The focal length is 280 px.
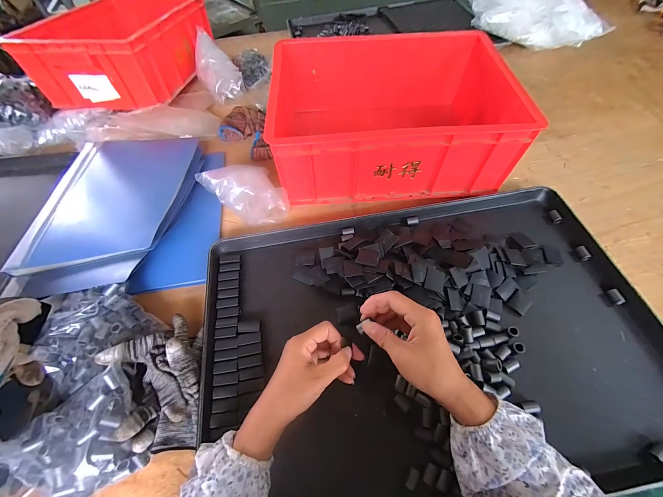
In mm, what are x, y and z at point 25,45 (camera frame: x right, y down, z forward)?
(-636, -423, 592)

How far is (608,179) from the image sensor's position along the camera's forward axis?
1.737 ft

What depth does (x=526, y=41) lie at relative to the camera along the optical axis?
2.551 feet

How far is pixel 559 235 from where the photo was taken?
46.7 cm

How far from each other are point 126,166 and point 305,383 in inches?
21.21

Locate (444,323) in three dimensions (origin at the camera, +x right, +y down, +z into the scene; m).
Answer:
(0.153, 0.102, 0.386)

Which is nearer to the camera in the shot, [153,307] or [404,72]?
[153,307]

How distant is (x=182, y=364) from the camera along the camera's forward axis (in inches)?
13.92

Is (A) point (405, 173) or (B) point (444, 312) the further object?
(A) point (405, 173)

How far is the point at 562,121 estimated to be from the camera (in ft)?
2.095

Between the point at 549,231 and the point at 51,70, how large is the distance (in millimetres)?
1055

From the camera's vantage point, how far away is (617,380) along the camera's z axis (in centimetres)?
35.5

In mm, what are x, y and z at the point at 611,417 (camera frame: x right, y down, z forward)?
(333, 201, 339)

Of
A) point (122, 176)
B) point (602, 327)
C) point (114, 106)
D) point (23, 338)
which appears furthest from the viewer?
point (114, 106)

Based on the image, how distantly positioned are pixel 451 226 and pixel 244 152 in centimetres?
45.4

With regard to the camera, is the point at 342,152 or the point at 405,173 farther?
the point at 405,173

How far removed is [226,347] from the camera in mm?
388

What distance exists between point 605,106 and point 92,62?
1.123 meters

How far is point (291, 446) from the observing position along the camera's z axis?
33.2 centimetres

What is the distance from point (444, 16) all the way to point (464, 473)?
1.175m

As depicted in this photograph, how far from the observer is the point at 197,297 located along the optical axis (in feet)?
1.496

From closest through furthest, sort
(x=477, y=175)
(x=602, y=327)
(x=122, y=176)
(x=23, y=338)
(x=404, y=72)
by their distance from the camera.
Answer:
1. (x=23, y=338)
2. (x=602, y=327)
3. (x=477, y=175)
4. (x=122, y=176)
5. (x=404, y=72)

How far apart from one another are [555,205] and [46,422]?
766 mm
